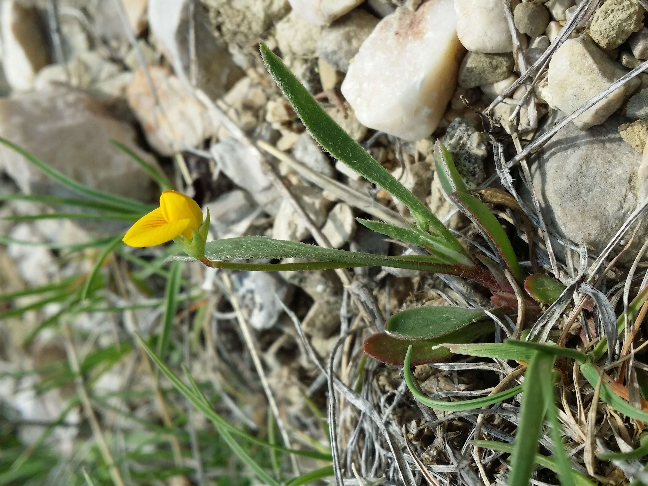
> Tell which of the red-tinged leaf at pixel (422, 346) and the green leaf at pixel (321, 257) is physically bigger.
the green leaf
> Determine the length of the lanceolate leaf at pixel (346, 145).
about 3.8 centimeters
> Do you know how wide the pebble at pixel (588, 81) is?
about 1.1 centimeters
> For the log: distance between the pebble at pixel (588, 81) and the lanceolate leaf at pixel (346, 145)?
about 3.3 centimeters
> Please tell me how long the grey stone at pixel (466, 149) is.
about 1.1 centimeters
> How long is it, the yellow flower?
about 1.1 centimeters
